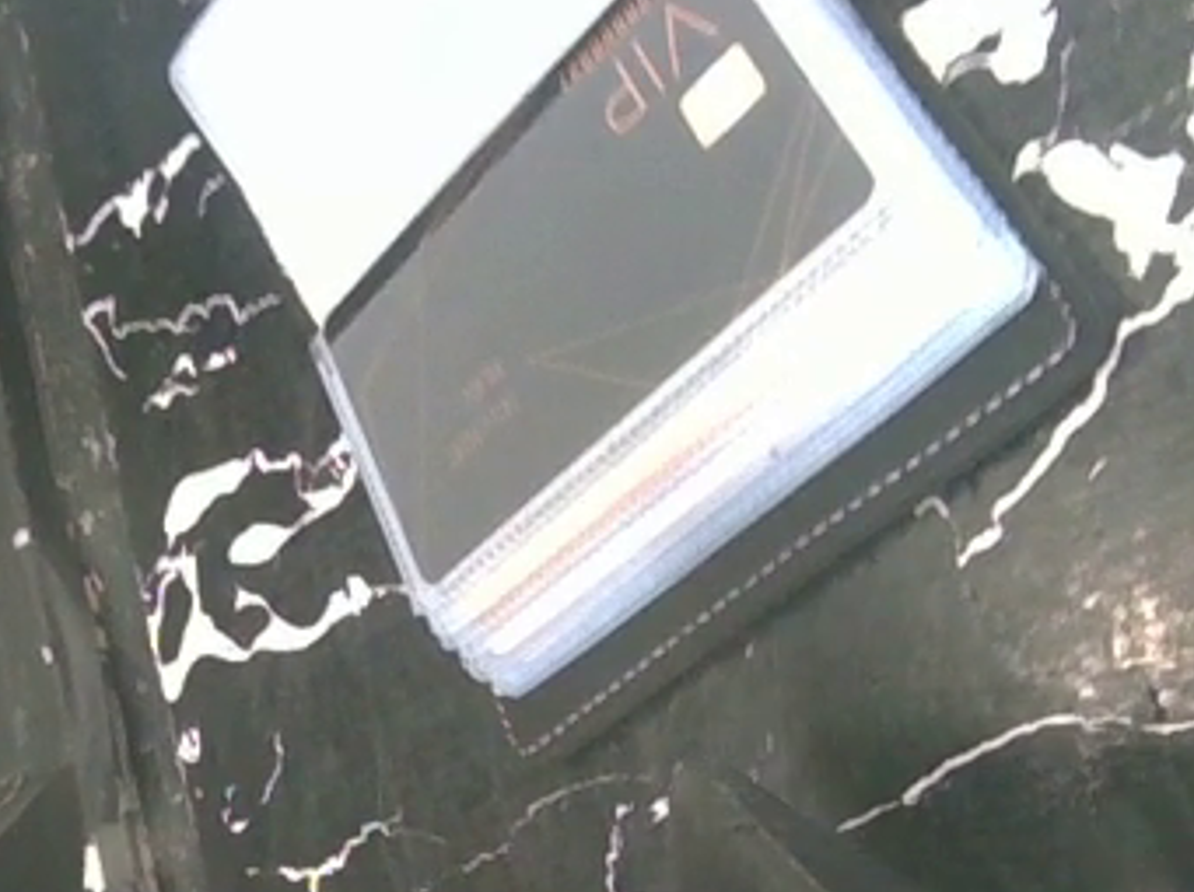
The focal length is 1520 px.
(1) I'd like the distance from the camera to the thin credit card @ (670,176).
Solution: 20.1 centimetres
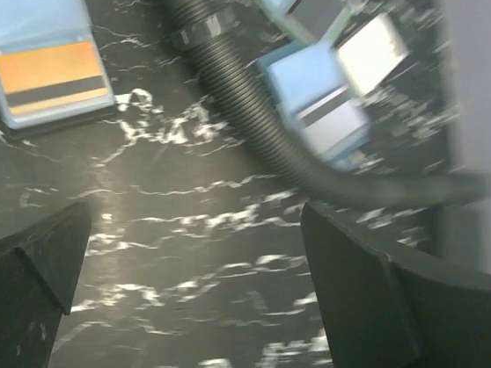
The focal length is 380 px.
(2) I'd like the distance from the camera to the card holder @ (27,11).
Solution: 34.0 centimetres
